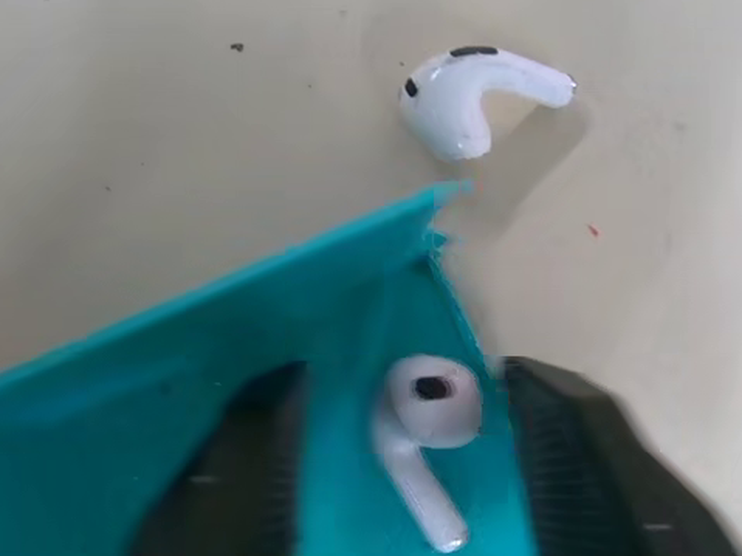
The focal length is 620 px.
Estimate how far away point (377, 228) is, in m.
0.090
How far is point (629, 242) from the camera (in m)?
0.118
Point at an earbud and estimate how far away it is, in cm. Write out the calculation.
Pixel: (440, 96)
Edge pixels: (415, 131), (533, 60)
Apparent size = sqrt((533 - 415)^2 + (131 - 60)^2) = 138 px
Physical size: about 2.5 cm
Depth = focal length * physical size / apparent size = 620 * 2.5 / 138 = 11.2 cm
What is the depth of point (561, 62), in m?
0.120
